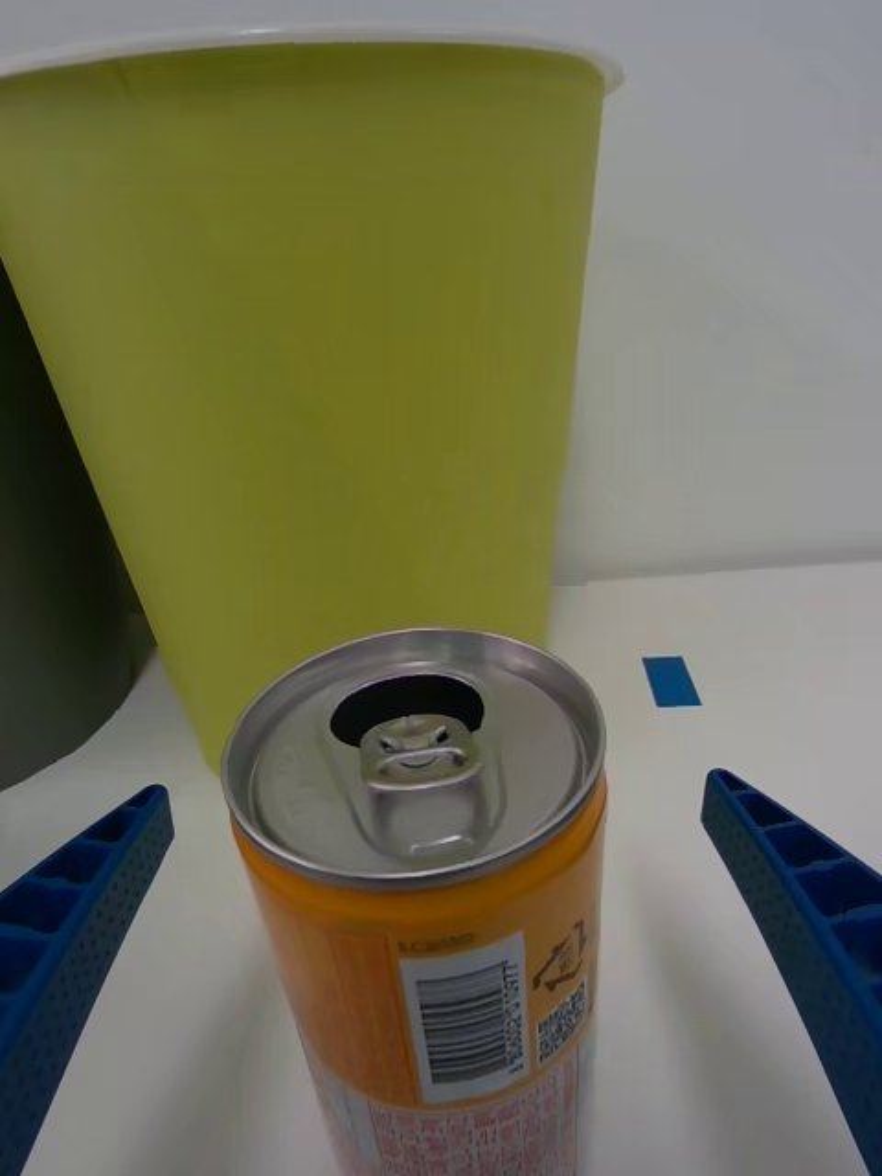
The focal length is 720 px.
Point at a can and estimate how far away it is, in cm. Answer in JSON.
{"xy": [423, 864], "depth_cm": 7.8}
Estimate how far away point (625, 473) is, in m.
0.390
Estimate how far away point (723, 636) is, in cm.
35.1
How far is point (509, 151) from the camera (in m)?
0.171
